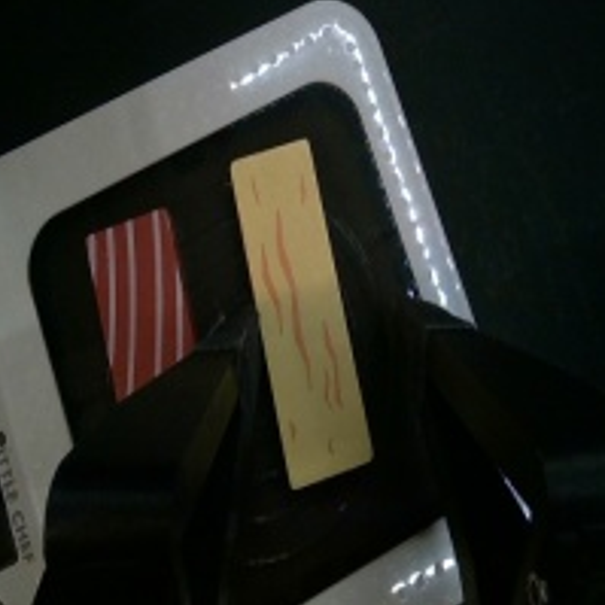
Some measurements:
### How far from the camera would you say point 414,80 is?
About 18.0 centimetres.

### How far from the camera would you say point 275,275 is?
About 14.6 centimetres.

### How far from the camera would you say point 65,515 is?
About 7.2 centimetres.

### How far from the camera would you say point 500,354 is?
About 10.2 centimetres.

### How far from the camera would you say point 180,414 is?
About 8.8 centimetres.

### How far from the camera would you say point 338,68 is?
About 16.0 centimetres.

